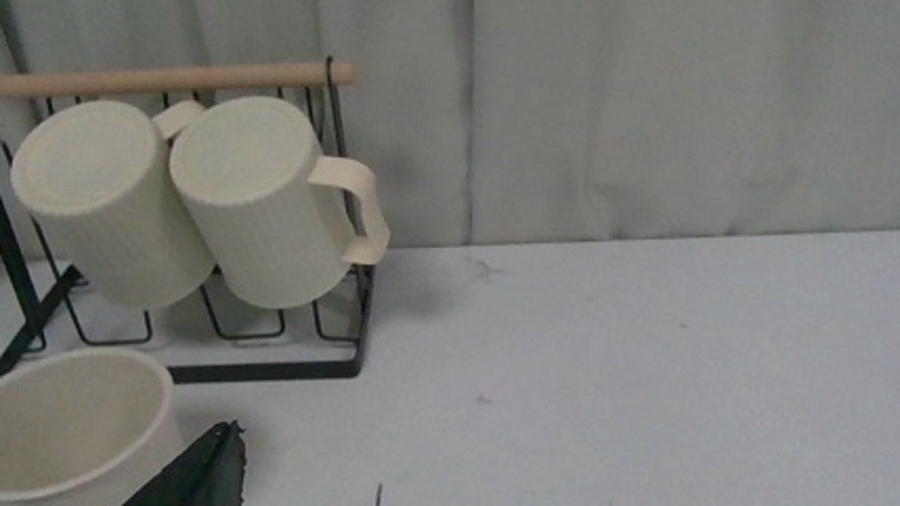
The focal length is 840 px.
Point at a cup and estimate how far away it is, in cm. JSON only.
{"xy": [259, 187], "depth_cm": 40.8}
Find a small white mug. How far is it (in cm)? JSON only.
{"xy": [72, 431], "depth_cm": 41.2}
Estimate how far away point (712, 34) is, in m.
0.526
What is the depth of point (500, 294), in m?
0.578
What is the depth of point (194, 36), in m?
0.528
